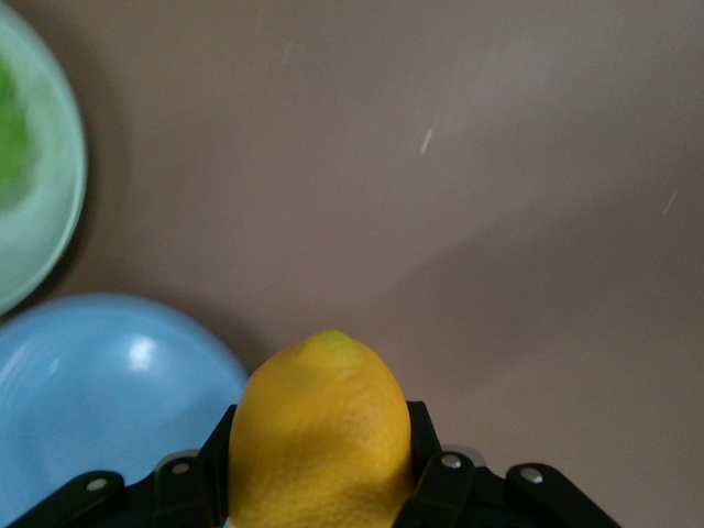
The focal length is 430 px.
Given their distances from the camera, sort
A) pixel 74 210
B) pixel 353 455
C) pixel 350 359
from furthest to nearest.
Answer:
pixel 74 210 → pixel 350 359 → pixel 353 455

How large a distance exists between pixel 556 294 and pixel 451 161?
0.11 meters

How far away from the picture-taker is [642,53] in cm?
26.2

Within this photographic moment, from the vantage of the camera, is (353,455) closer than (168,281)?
Yes

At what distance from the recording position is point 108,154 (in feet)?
0.89

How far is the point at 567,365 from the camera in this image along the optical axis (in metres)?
0.28

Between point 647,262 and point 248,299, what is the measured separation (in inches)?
10.23

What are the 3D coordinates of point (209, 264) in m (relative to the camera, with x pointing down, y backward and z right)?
(-0.001, -0.276, -0.094)

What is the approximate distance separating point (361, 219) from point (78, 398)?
21.8 cm

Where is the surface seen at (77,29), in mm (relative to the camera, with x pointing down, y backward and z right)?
(-148, -264, -173)

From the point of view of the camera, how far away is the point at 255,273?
0.28m

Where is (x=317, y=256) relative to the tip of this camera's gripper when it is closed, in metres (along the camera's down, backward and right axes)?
(-0.065, -0.111, -0.013)

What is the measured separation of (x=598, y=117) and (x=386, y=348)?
7.83 inches

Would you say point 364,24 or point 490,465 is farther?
point 490,465

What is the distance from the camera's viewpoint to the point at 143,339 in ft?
0.89

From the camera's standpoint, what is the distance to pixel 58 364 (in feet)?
0.88

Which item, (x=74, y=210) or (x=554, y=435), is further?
(x=554, y=435)

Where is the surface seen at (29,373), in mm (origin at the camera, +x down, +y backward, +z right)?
(68, -265, -205)

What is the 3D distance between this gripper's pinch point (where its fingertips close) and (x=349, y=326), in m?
0.12

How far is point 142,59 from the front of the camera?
26.6cm

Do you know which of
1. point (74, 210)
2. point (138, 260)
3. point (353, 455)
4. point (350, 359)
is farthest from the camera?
point (138, 260)

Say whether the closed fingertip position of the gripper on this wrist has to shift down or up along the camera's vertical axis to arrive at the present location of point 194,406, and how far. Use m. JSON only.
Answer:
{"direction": "down", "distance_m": 0.031}

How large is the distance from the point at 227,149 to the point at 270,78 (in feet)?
0.17

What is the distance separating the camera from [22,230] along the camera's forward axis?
0.867 feet

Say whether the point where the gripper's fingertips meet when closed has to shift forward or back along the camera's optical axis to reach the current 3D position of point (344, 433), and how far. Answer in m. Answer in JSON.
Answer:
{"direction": "back", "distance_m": 0.051}

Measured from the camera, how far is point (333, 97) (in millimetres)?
266
